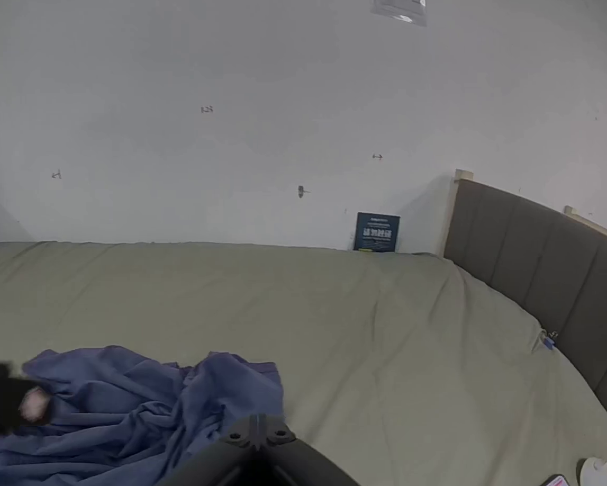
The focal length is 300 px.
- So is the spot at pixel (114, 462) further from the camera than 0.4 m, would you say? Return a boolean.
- False
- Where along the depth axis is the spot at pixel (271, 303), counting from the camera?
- ~0.647 m.
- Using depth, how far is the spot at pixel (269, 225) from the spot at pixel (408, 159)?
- ~0.586 m.
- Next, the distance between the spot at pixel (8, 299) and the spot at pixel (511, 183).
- ~1.854 m.
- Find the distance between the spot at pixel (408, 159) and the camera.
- ~1.098 m.
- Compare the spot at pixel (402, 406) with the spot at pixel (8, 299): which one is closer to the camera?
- The spot at pixel (402, 406).
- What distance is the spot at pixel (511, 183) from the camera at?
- ~1.160 m.
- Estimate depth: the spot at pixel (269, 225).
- ~1.118 m.
